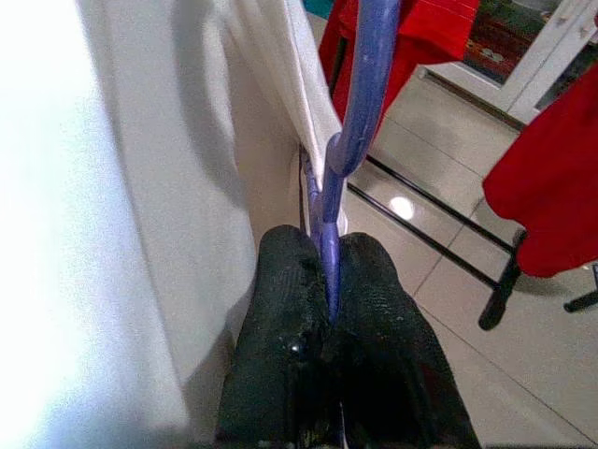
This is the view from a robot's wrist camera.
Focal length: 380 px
Measured from the camera, the point at x=177, y=342 is 6.5 centimetres away.
The depth at the point at x=338, y=354 is 6.1 centimetres.
The distance from the camera to the point at x=93, y=188 is 6.2 centimetres.
Between the point at x=36, y=49 and the point at x=333, y=260, the distance is 6.6 centimetres.
The point at x=333, y=260 sits 8.0 centimetres from the camera.
The nearer to the camera, of the point at x=209, y=361 and the point at x=506, y=362, is the point at x=209, y=361.
The camera sees the point at x=36, y=49 at a depth of 6.2 centimetres.
The Euclidean distance from the point at x=338, y=354 to the point at x=177, y=342 measures 2.8 centimetres.
